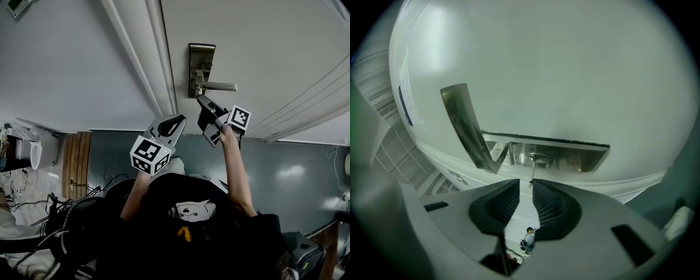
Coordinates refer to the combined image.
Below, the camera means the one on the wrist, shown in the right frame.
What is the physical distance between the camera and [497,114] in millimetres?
122

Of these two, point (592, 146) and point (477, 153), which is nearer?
point (477, 153)

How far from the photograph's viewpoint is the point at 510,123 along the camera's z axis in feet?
0.419

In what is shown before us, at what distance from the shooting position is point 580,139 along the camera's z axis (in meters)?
0.118

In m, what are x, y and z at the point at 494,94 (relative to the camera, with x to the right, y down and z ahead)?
(-0.046, -0.063, 0.105)

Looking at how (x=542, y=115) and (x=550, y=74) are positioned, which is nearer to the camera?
(x=550, y=74)

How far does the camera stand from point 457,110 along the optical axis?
56 mm

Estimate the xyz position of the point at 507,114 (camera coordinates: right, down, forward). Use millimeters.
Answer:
(-28, -37, 119)

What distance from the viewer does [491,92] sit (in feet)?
0.339

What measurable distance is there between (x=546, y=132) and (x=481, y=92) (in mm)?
117

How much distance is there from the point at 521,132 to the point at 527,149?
0.099 ft

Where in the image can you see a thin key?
(533, 169)

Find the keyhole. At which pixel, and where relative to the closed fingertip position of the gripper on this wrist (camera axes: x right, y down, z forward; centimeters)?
[539, 158], offset (3.0, -1.8, 3.7)

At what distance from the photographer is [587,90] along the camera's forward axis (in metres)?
0.078

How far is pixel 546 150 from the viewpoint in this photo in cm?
13.0

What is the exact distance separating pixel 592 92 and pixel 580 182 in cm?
22.5

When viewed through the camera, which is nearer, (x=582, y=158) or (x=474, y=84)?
(x=474, y=84)

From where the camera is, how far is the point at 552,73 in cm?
7.7

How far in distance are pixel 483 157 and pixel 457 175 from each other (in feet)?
1.824
